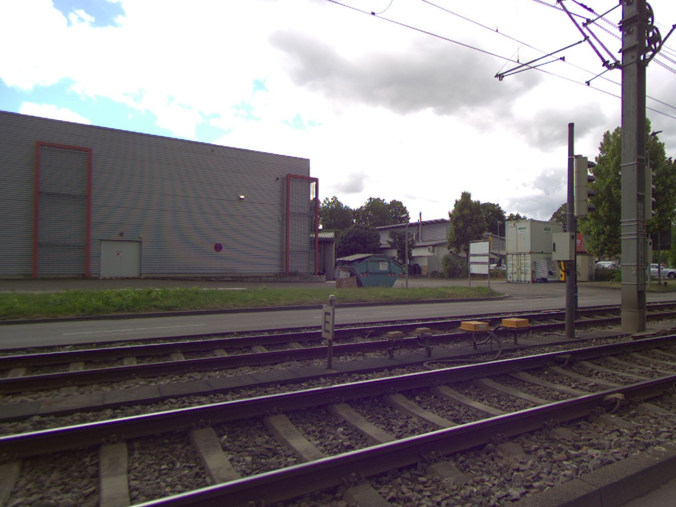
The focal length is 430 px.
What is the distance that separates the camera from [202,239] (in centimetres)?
3095

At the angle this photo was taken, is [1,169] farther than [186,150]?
No

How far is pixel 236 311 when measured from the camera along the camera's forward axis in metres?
14.7

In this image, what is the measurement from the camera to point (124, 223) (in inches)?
1122

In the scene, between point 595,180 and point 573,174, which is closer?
point 573,174

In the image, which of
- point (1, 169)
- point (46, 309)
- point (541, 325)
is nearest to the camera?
point (541, 325)

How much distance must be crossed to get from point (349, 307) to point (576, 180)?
8752 millimetres

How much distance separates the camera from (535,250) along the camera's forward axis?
37.6 meters

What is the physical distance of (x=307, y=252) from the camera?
35.0 meters

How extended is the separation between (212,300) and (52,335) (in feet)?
19.5

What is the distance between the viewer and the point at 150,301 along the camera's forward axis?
568 inches

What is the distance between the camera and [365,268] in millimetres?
25631

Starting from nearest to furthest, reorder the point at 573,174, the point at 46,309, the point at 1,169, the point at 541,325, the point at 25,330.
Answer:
1. the point at 573,174
2. the point at 541,325
3. the point at 25,330
4. the point at 46,309
5. the point at 1,169

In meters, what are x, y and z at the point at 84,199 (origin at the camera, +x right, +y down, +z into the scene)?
(-15.11, -3.08, 27.07)

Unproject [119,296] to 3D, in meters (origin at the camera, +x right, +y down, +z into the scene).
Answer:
(-7.00, 1.33, 14.48)

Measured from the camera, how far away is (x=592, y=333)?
789 centimetres

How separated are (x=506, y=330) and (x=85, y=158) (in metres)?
27.1

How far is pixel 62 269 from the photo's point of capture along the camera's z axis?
87.9 feet

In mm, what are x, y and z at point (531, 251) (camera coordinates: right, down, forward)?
(17076, -169, 37258)

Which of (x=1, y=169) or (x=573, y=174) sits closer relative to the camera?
(x=573, y=174)

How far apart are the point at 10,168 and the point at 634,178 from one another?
30.1 meters

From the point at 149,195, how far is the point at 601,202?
30.2m

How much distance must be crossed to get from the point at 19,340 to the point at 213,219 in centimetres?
2323
